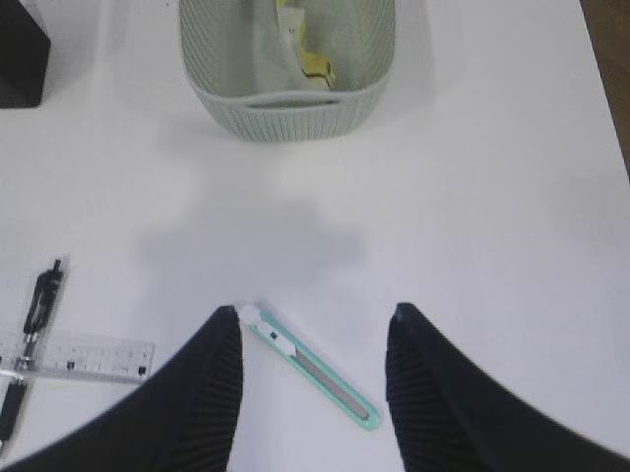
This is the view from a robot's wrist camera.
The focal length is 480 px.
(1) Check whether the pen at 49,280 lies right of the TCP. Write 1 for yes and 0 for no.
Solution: 0
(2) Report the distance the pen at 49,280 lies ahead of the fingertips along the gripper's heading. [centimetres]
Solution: 22.0 centimetres
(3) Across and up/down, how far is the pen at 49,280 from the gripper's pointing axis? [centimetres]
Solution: 19.4 centimetres left / 12.2 centimetres down
